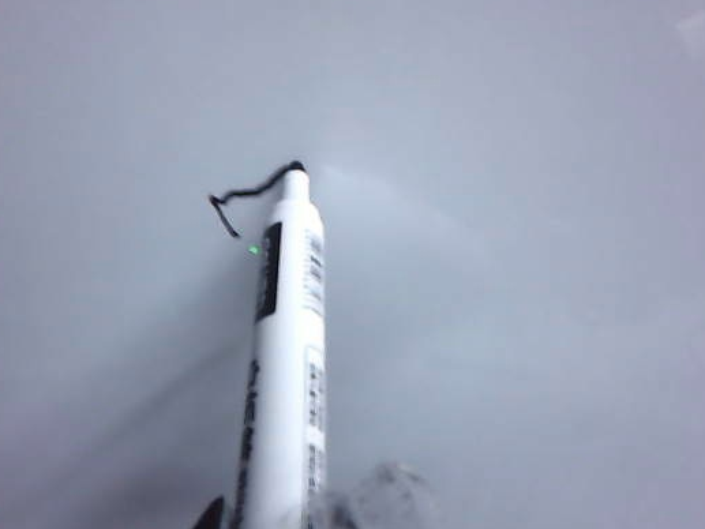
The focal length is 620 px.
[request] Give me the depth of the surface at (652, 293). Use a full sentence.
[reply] From where the picture was taken, the surface at (652, 293) is about 15.1 centimetres away.
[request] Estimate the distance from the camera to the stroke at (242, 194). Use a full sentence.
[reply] The stroke at (242, 194) sits 17.7 centimetres from the camera.
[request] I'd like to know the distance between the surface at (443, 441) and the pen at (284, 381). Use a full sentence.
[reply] Between the surface at (443, 441) and the pen at (284, 381), the distance is 7.7 centimetres.
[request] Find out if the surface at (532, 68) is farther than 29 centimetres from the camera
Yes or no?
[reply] No
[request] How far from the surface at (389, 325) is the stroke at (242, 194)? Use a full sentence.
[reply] As the crow flies, the stroke at (242, 194) to the surface at (389, 325) is 5.6 centimetres.
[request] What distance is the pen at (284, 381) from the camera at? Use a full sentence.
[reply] The pen at (284, 381) sits 11.5 centimetres from the camera.
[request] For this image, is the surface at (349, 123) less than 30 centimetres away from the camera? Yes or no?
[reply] Yes
